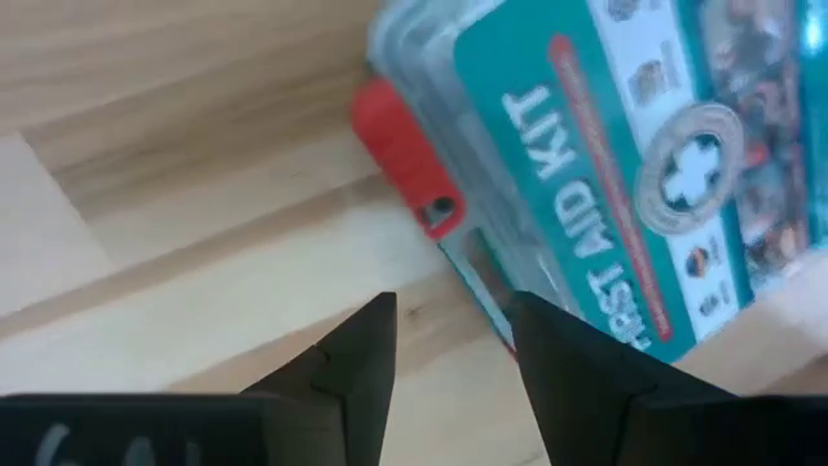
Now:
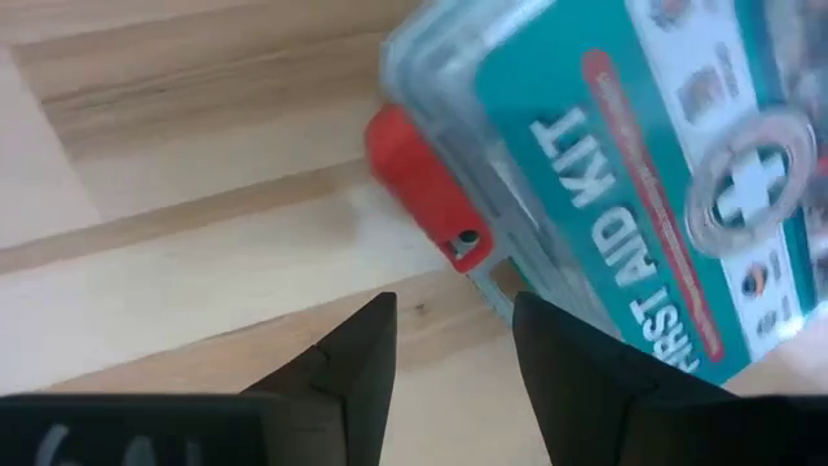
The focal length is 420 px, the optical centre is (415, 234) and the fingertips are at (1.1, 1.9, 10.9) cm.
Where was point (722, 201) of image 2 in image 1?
[668, 184]
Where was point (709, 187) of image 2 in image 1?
[656, 169]
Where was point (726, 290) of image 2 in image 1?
[672, 270]
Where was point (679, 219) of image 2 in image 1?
[631, 197]
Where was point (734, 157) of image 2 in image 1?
[677, 144]
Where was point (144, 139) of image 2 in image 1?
[148, 193]
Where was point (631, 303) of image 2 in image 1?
[589, 276]
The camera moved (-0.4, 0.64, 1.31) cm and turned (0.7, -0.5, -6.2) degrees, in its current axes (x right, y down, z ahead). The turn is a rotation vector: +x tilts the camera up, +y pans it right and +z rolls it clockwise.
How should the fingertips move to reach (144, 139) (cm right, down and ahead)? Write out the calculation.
Match in image 1: (148, 193)
Lens distortion: small
Without the rotation = (148, 193) rotated by (-0.7, 0.5, 6.2) degrees = (159, 170)
Disparity in y = 170 - 139 = 31 px
Pixels from centre = 170 - 234 = -64 px
Depth = (focal length · move down - pixels from centre · move ahead) / disparity = (420 · 0.64 - (-64) · 1.31) / 31 = (268.8 - (-83.84)) / 31 = 352.64 / 31 = 11.4 cm
Right of the camera = (x - centre x) · depth / focal length = (144 - 415) · 11.4 / 420 = -7.4 cm
Down from the camera = (y - centre y) · depth / focal length = (139 - 234) · 11.4 / 420 = -2.6 cm
From the fingertips = (right, down, depth) - fingertips = (-7.4, -2.6, 11.4) - (1.1, 1.9, 10.9) = (-8.5, -4.5, 0.5) cm
Between the fingers? no
